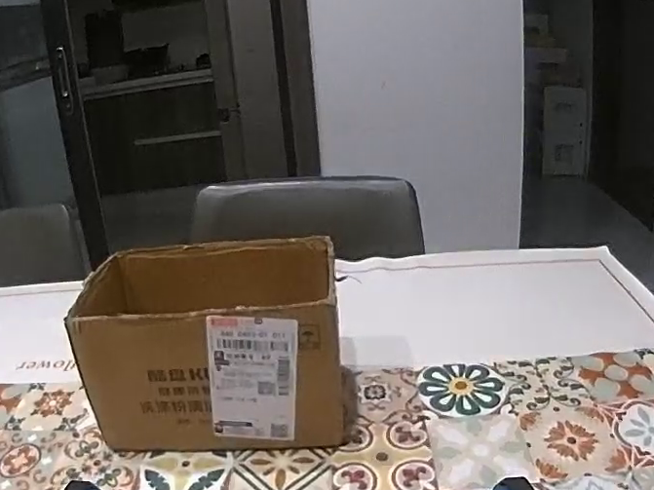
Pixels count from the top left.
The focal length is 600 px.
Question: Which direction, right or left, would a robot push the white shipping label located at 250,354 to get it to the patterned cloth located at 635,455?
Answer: right

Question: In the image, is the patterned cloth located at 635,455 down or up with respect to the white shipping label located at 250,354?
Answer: down

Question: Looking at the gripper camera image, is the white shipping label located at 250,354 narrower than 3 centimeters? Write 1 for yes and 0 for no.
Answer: 0

